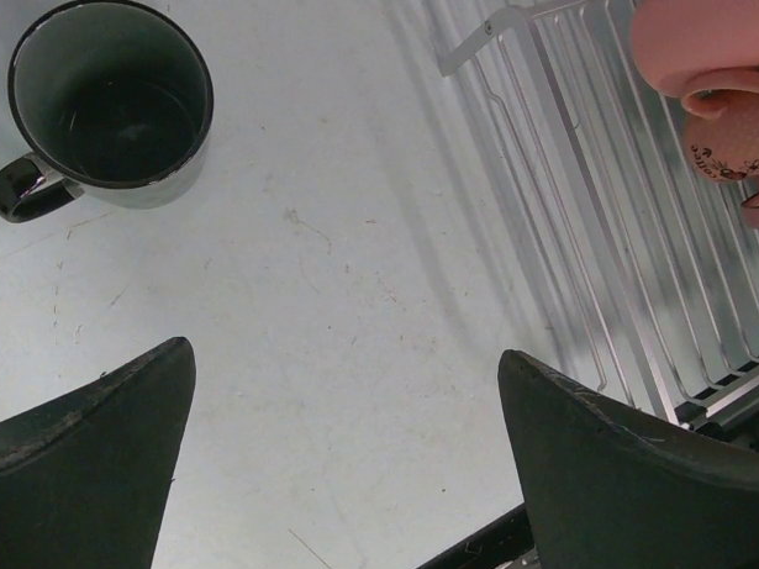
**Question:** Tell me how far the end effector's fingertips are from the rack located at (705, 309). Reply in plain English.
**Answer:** The gap between the jaw tips and the rack is about 17.1in.

